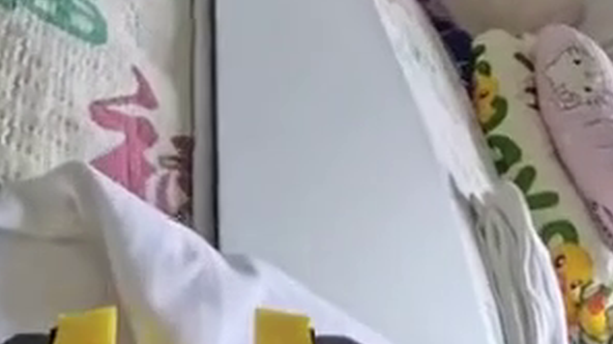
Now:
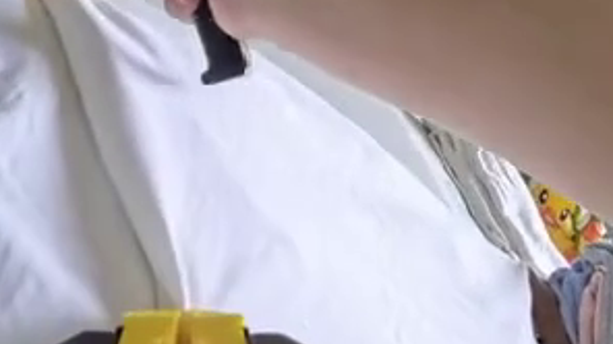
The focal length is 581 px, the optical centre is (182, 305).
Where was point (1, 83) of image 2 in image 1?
out of view
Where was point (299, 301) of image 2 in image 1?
out of view
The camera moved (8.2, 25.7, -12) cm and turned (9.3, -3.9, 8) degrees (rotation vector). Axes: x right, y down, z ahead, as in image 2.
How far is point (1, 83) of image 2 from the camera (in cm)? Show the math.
Match in image 1: out of view, so can't triangulate
Depth: about 25.2 cm
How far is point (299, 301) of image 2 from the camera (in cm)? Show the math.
Match in image 1: out of view, so can't triangulate
Depth: about 28.1 cm
